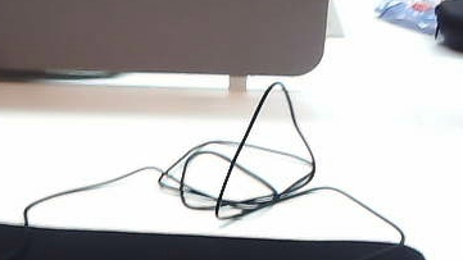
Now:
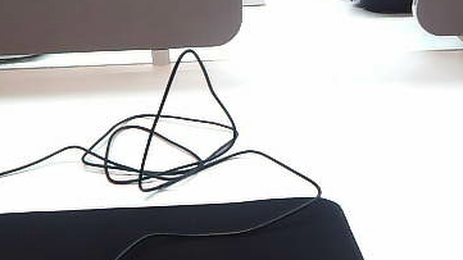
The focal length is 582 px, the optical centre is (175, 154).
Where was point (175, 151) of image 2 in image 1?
[251, 181]
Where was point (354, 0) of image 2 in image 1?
[438, 38]
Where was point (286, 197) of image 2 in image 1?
[368, 241]
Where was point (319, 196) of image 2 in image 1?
[403, 243]
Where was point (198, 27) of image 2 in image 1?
[278, 56]
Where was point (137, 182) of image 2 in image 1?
[214, 209]
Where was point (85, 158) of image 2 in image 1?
[161, 180]
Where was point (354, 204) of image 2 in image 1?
[439, 253]
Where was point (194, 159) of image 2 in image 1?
[270, 190]
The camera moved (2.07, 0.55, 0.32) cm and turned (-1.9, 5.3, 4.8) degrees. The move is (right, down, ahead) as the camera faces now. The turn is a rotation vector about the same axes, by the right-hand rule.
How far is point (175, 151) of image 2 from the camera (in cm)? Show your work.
In image 1: (251, 181)
Lens distortion: small
Corrected for the turn = (251, 181) rotated by (1.9, -5.3, -4.8) degrees = (198, 157)
Shift in x = 198 - 175 = 23 px
Pixels from centre = 198 - 175 = 23 px
Depth = (focal length * move right - pixels from centre * move ahead) / shift = (582 * 2.07 - 23 * 0.32) / 23 = (1204.74 - 7.36) / 23 = 1197.38 / 23 = 52.1 cm
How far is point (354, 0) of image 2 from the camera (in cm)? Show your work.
In image 1: (438, 38)
Lens distortion: small
Corrected for the turn = (438, 38) rotated by (1.9, -5.3, -4.8) degrees = (366, 3)
Shift in x = 366 - 354 = 12 px
Pixels from centre = 366 - 175 = 191 px
Depth = (focal length * move right - pixels from centre * move ahead) / shift = (582 * 2.07 - 191 * 0.32) / 12 = (1204.74 - 61.12) / 12 = 1143.62 / 12 = 95.3 cm
